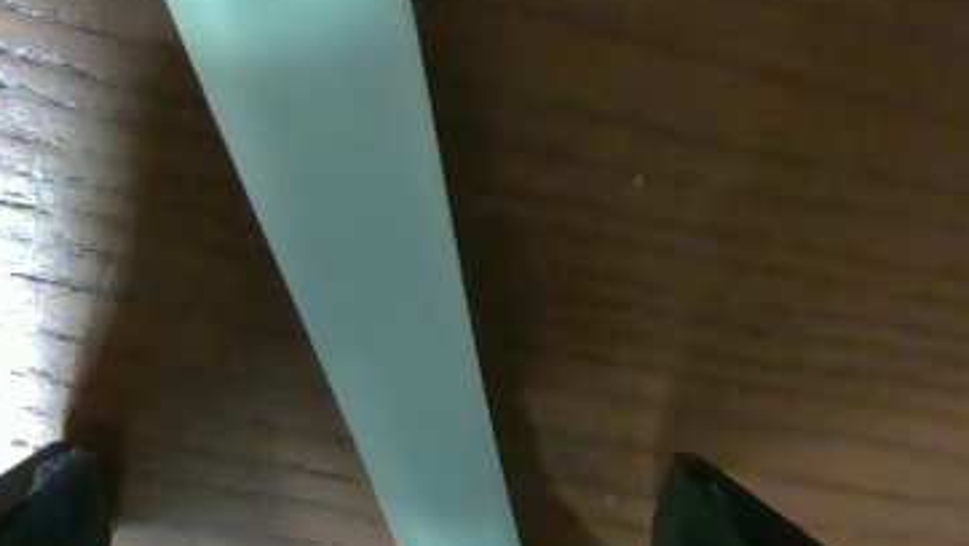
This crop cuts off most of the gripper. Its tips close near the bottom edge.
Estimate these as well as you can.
In the gripper's camera frame, the direction toward the pale green utensil at (298, 76) is up.
Centering the tool tip on the pale green utensil at (298, 76) calls for a sideways translation of 0.6 cm left.
Looking through the camera, the pale green utensil at (298, 76) is about 7.7 cm away.
